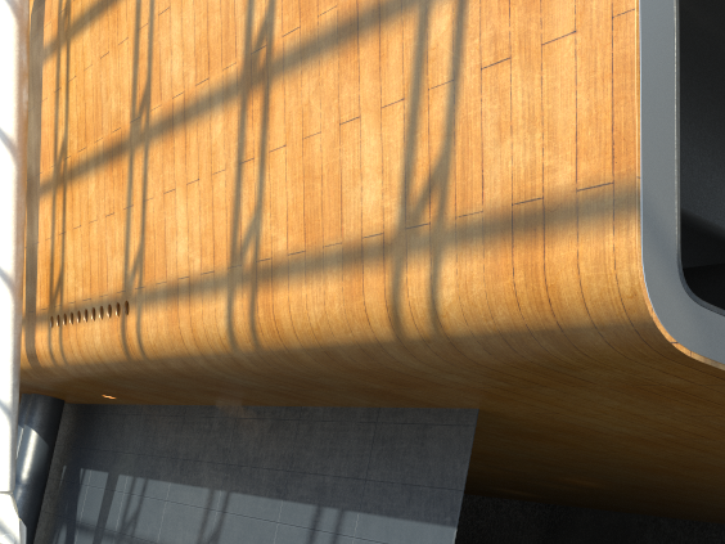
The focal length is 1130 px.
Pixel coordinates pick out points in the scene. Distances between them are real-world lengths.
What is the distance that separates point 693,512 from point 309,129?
10574 millimetres

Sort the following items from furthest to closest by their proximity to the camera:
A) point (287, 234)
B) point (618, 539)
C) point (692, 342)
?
point (618, 539) → point (287, 234) → point (692, 342)

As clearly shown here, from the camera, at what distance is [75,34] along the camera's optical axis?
13.9 m

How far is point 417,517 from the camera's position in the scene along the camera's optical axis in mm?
10054

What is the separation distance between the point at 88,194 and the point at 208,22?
3599 millimetres

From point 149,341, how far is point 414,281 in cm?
494

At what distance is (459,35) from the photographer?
733 cm

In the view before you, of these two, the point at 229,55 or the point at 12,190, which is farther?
the point at 12,190

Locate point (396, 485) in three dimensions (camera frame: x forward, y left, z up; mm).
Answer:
(10488, -312, -1992)

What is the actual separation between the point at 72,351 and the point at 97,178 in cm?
223

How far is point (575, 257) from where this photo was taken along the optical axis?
6288 mm

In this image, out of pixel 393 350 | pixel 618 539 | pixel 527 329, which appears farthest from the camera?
pixel 618 539

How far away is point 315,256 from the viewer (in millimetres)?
8836

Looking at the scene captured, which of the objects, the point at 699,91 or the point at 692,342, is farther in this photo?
the point at 699,91

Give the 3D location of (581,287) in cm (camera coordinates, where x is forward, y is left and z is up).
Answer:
(626, -121, -8)

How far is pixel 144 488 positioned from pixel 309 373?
6.84 metres

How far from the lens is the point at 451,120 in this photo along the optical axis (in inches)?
290

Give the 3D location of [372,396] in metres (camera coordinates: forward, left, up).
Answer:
(10.44, -0.09, -1.15)

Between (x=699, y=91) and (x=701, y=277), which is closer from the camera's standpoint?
(x=699, y=91)

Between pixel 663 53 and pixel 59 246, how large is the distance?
987 cm

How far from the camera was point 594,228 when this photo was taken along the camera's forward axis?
20.2 ft

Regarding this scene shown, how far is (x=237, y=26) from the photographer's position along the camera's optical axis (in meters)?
10.1

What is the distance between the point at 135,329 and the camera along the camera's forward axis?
478 inches
